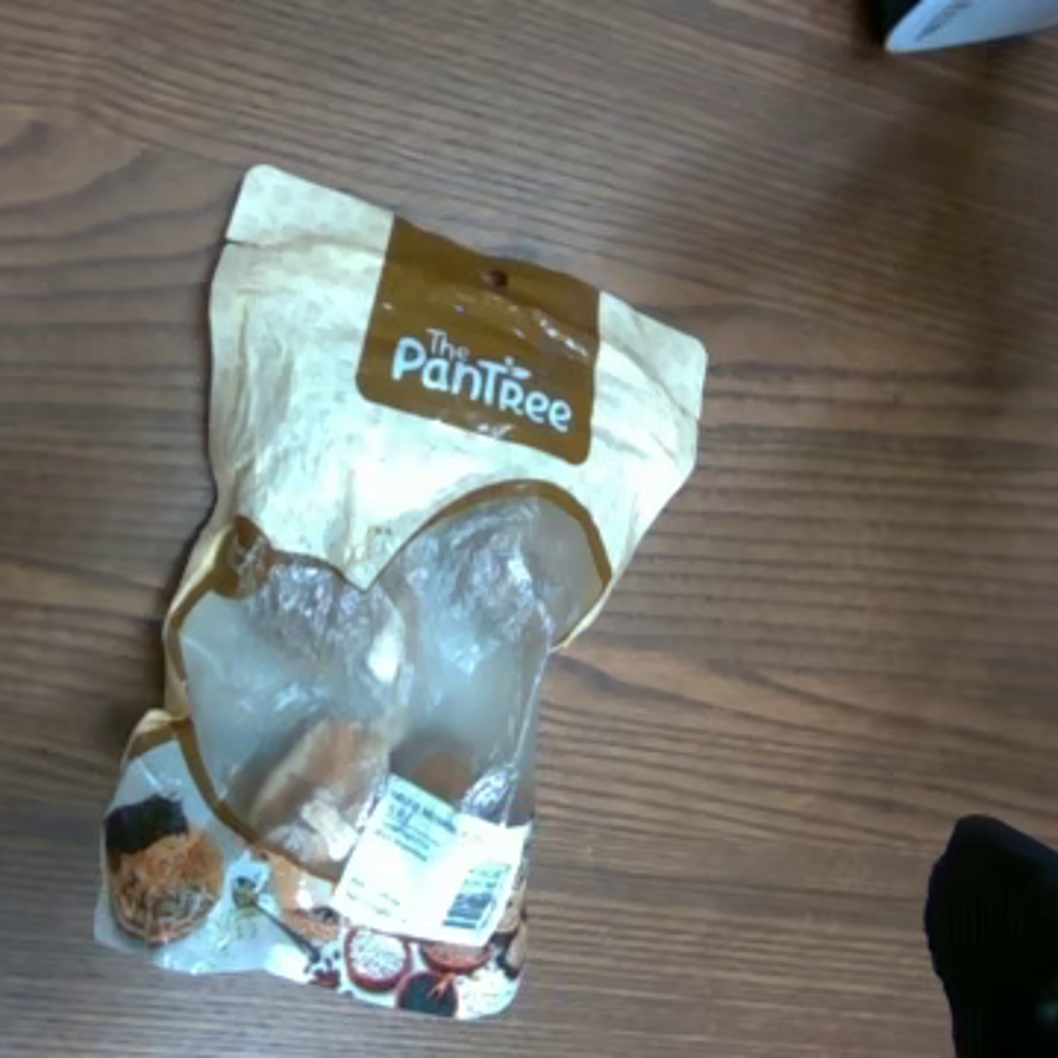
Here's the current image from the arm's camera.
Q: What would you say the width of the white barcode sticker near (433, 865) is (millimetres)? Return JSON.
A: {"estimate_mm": 44}
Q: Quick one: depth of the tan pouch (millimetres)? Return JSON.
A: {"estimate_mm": 261}
